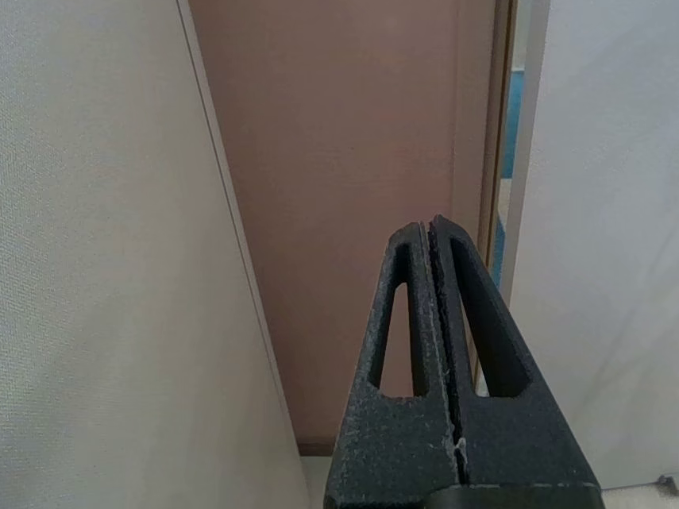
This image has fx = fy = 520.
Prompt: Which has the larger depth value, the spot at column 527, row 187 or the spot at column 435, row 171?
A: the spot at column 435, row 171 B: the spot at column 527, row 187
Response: A

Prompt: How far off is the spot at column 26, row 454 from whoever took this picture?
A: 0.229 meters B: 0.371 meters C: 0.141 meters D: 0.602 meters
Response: A

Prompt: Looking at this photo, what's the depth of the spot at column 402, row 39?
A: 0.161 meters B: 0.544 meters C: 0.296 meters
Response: B

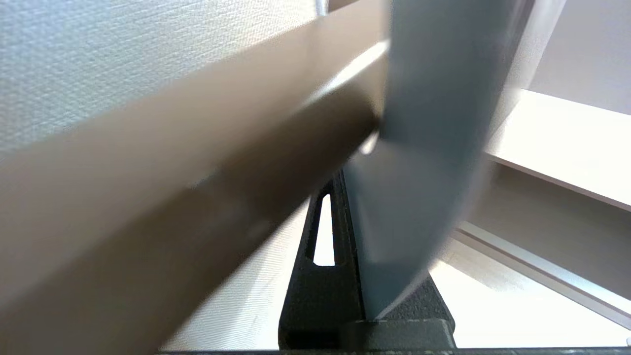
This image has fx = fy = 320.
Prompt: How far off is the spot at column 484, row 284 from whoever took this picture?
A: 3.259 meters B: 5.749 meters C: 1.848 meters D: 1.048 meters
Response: D

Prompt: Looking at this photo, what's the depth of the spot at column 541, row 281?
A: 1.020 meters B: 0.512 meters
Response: A

